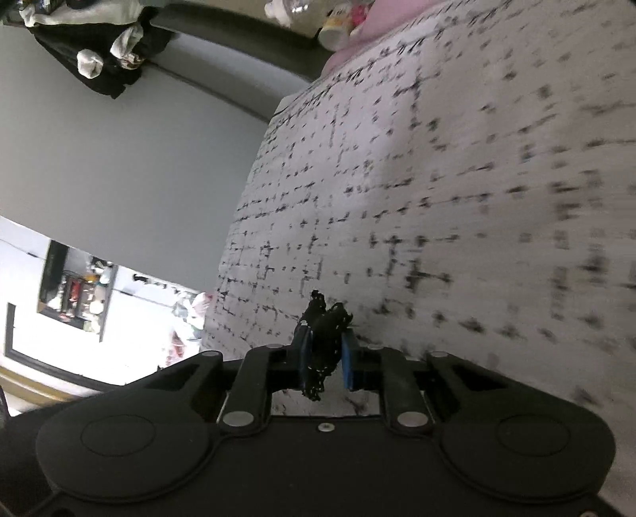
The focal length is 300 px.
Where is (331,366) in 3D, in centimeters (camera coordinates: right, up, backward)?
(0.2, -4.8, -13.2)

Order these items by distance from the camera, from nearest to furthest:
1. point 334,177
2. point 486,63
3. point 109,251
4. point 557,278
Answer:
point 557,278
point 486,63
point 334,177
point 109,251

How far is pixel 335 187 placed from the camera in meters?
0.245

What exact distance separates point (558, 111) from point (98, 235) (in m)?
1.404

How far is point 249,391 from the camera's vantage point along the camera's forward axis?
0.067 metres

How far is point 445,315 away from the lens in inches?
5.39

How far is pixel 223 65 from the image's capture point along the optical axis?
0.999 m

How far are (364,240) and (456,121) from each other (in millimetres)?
102

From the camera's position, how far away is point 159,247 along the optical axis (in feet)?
3.803

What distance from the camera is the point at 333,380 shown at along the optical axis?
180mm

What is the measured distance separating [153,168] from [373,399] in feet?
4.362

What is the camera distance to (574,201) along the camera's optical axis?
91 millimetres

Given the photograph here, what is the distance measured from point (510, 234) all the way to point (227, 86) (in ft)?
4.681

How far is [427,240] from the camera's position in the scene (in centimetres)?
15.9

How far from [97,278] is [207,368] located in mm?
2720

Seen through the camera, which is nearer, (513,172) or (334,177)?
(513,172)

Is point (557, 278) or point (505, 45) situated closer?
point (557, 278)

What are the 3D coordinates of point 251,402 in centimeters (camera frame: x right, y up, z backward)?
(-1.7, -3.3, -6.2)

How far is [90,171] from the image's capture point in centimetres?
92.4

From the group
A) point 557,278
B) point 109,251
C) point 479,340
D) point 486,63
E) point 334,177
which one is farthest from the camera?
point 109,251

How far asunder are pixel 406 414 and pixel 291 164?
1.045 ft

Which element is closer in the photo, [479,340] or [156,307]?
[479,340]

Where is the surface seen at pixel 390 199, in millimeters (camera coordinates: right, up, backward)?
(42, 41, -191)
